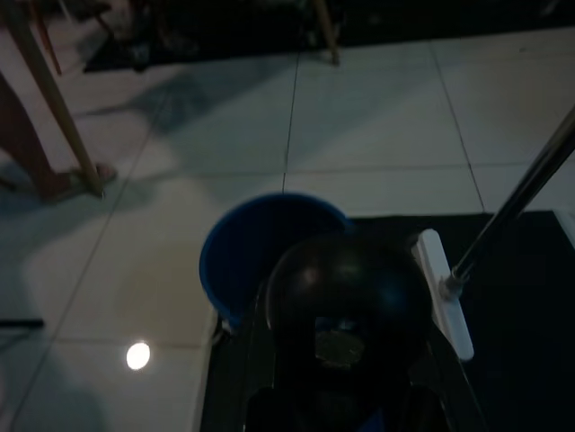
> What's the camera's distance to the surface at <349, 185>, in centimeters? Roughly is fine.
102 cm
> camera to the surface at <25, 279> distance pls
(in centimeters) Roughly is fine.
99 cm
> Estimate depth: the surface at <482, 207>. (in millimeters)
919 mm
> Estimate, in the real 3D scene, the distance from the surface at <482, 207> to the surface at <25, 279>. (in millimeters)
1233 mm
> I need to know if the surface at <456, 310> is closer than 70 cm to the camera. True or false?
True
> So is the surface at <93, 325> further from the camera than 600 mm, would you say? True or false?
True
